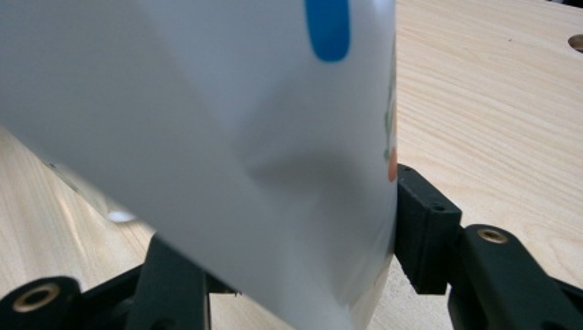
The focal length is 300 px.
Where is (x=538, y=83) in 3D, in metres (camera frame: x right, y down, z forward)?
(0.226, -0.075, 0.272)

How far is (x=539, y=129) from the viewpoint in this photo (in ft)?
0.771

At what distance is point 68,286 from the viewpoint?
0.187 feet

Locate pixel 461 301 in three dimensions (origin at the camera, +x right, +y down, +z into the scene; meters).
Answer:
(0.040, 0.032, 0.070)

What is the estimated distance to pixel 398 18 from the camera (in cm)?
36.5

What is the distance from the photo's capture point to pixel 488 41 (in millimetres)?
321

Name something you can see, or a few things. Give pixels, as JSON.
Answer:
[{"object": "packet", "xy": [227, 138]}]

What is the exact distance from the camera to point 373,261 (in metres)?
0.084

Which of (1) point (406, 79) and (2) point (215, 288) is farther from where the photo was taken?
(1) point (406, 79)

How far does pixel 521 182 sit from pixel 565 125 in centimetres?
7.9

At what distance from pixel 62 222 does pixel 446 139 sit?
29.0cm

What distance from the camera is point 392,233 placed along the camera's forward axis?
0.087 meters

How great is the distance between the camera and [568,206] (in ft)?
0.628

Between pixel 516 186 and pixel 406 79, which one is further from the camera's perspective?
pixel 406 79

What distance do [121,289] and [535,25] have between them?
1.496 ft

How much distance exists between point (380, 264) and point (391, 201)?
20 millimetres

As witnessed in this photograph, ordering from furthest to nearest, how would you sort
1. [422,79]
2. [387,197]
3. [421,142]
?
[422,79] > [421,142] > [387,197]

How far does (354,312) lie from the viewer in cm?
8.5
